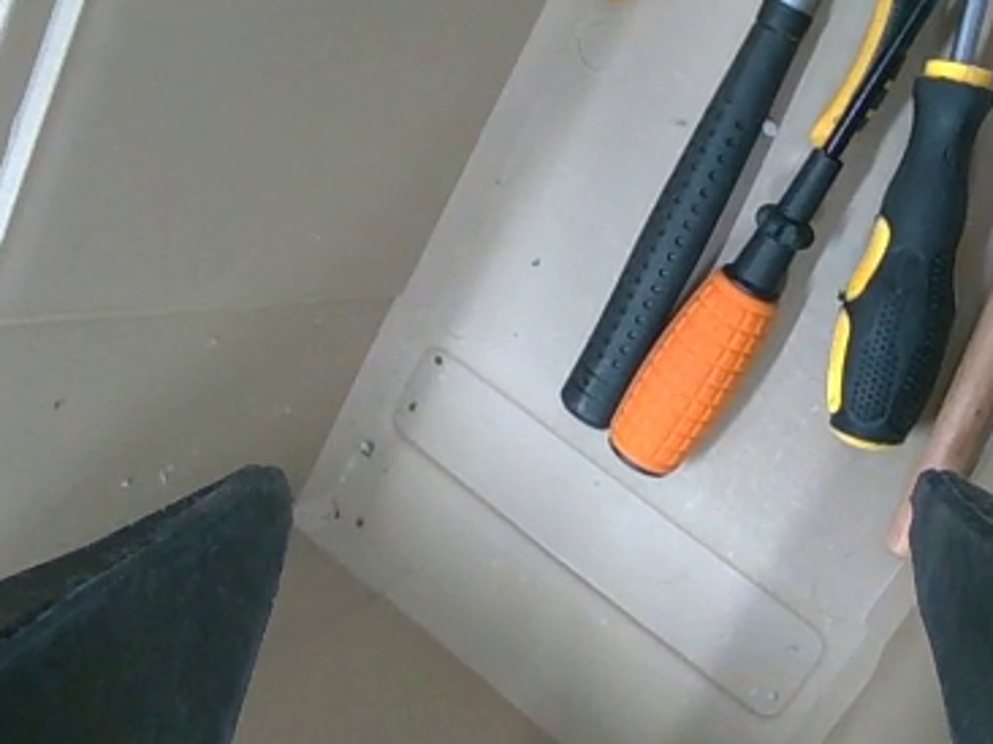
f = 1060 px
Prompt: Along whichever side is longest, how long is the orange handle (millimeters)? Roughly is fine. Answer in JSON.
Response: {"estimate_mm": 61}

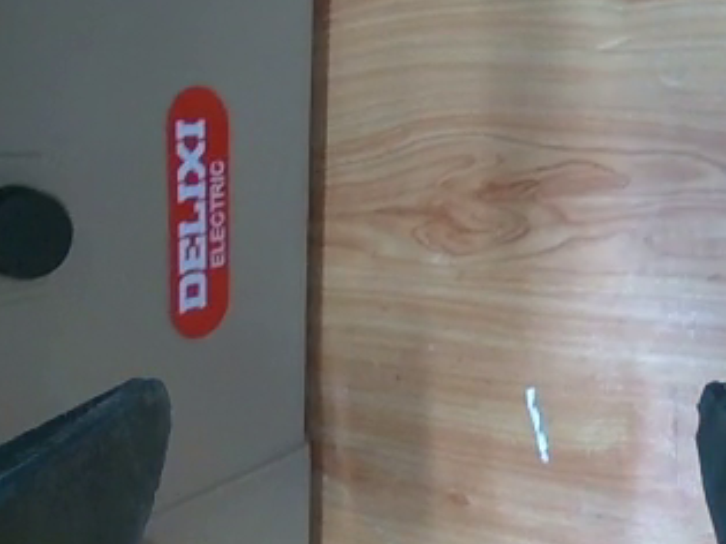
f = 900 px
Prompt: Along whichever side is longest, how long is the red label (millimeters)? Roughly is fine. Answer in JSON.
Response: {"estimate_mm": 79}

